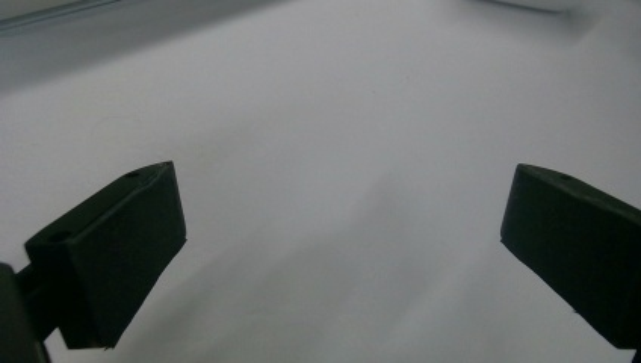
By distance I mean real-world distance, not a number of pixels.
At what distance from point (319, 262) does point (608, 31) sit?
0.323 m

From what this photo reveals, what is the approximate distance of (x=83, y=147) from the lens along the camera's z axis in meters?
0.138

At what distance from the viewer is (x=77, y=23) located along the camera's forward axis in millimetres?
174

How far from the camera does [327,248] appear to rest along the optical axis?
0.438 ft

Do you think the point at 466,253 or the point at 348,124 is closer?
the point at 466,253

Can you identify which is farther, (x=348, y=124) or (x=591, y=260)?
(x=348, y=124)

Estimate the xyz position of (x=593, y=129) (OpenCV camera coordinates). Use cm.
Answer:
(17.2, -3.3, 20.6)

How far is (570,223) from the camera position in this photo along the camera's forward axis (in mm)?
72

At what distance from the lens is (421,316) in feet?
0.413

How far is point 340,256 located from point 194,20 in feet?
0.529

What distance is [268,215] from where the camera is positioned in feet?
0.448

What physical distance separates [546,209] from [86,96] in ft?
0.605

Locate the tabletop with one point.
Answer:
[340, 152]

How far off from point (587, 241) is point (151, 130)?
0.520 feet

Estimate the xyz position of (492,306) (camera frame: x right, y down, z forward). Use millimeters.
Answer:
(70, 51, 133)

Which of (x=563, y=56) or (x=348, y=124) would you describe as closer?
(x=348, y=124)

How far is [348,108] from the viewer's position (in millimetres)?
177

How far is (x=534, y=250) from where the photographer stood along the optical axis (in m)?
0.082
